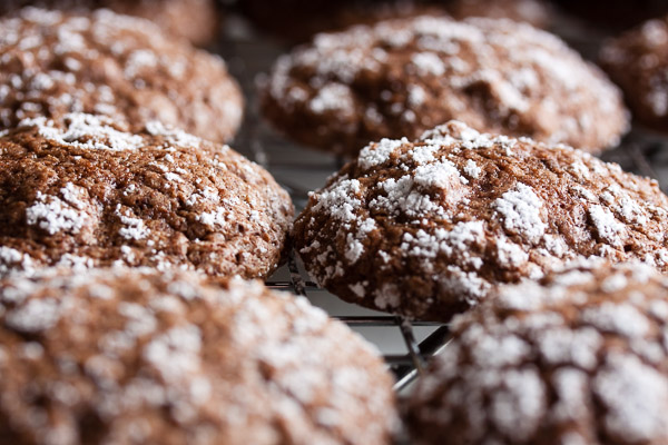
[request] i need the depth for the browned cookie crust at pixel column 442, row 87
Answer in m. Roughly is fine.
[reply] ~0.19 meters
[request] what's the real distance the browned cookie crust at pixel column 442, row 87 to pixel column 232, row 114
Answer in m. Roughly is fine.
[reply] ~0.04 meters
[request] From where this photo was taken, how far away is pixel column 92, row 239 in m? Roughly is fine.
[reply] ~0.14 meters
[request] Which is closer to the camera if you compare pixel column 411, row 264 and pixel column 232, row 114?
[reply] Pixel column 411, row 264
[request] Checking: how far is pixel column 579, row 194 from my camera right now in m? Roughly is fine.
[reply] ~0.15 meters
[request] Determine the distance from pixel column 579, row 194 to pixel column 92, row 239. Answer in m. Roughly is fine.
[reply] ~0.07 meters
